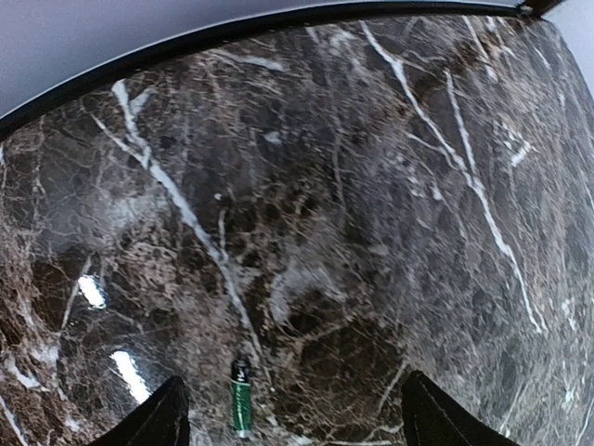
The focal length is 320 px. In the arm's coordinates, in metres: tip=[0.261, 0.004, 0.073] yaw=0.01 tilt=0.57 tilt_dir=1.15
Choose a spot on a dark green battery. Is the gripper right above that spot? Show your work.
Dark green battery: at (239, 367)
Going straight down, the gripper lands at: (264, 343)
Offset right in the picture ≈ -0.013 m
Offset up in the picture ≈ -0.010 m
Picture right, in the arm's axes = (cos(yaw), sin(yaw)) = (cos(0.01), sin(0.01)) = (1.000, 0.010)
Picture up, in the arm's axes = (-sin(yaw), cos(yaw)) = (-0.010, 1.000)
Move = offset right * picture right + offset up * picture up = -0.013 * (1.000, 0.010) + (-0.010) * (-0.010, 1.000) = (-0.013, -0.010) m
Goal = tip + move = (0.261, 0.004) + (-0.013, -0.010) = (0.248, -0.006) m
Length of the move = sqrt((-0.013)^2 + (-0.010)^2) = 0.016 m
Lined up (within 0.02 m)? 0.016 < 0.02, so yes
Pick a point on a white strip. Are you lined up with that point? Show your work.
White strip: at (396, 64)
Going straight down, the gripper lands at: (264, 343)
Offset right in the picture ≈ 0.090 m
Offset up in the picture ≈ 0.167 m
Picture right, in the arm's axes = (cos(yaw), sin(yaw)) = (cos(0.01), sin(0.01)) = (1.000, 0.010)
Picture up, in the arm's axes = (-sin(yaw), cos(yaw)) = (-0.010, 1.000)
Move = offset right * picture right + offset up * picture up = 0.090 * (1.000, 0.010) + 0.167 * (-0.010, 1.000) = (0.088, 0.168) m
Goal = tip + move = (0.261, 0.004) + (0.088, 0.168) = (0.349, 0.172) m
Length of the move = sqrt(0.088^2 + 0.168^2) = 0.190 m
Lined up (within 0.02 m)? 0.190 >= 0.02, so no
